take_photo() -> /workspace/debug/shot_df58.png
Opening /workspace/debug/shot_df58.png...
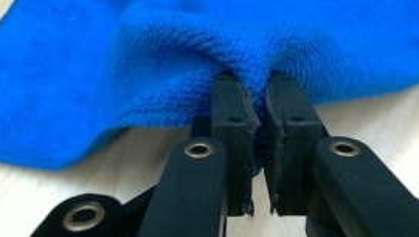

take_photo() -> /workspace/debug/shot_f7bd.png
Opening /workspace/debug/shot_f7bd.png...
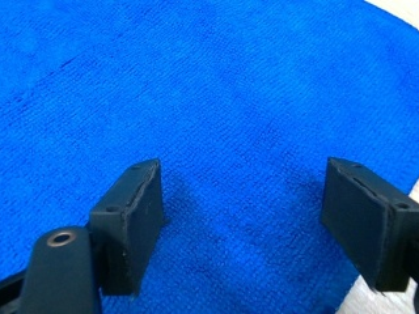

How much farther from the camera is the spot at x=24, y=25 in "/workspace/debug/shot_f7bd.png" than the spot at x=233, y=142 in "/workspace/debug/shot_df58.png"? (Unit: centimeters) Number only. 6.5
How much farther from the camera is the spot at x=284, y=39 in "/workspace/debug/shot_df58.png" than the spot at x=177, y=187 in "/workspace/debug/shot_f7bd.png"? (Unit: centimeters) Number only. 2.7
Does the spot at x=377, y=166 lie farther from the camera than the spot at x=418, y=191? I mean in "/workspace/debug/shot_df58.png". No.
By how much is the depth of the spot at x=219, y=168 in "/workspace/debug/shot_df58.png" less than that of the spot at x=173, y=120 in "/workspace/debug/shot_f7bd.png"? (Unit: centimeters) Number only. 3.9
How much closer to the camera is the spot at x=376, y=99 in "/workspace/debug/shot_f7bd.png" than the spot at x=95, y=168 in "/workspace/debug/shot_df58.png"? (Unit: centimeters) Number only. 5.9
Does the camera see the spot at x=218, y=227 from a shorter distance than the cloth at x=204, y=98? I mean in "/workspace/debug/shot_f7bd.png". Yes.
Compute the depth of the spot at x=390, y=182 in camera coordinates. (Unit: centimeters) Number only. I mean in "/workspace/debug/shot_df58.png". 6.6
